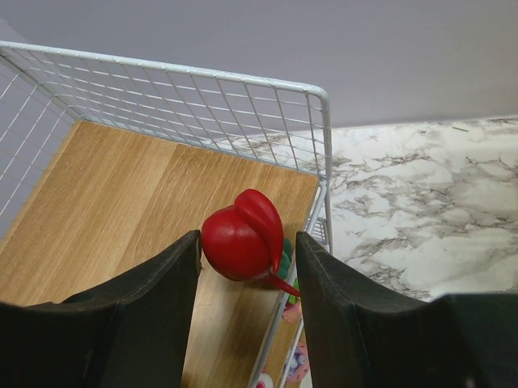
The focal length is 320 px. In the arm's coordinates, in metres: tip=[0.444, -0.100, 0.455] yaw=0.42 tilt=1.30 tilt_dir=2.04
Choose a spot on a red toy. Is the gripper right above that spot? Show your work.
Red toy: pixel (244, 234)
Going straight down, the gripper lands at: (247, 237)
Error right in the image ≈ 0.002 m
Error up in the image ≈ -0.004 m
Image right, in the arm's axes = (cos(yaw), sin(yaw)) = (cos(0.42), sin(0.42)) = (0.913, 0.408)
Image up, in the arm's axes = (-sin(yaw), cos(yaw)) = (-0.408, 0.913)
Move = error right × image right + error up × image up = 0.002 × (0.913, 0.408) + (-0.004) × (-0.408, 0.913) = (0.003, -0.003) m
New position = tip + move = (0.444, -0.100) + (0.003, -0.003) = (0.447, -0.103) m
Length of the move = √(0.003² + (-0.003)²) = 0.004 m
Lined up (within 0.02 m)? 0.004 < 0.02, so yes
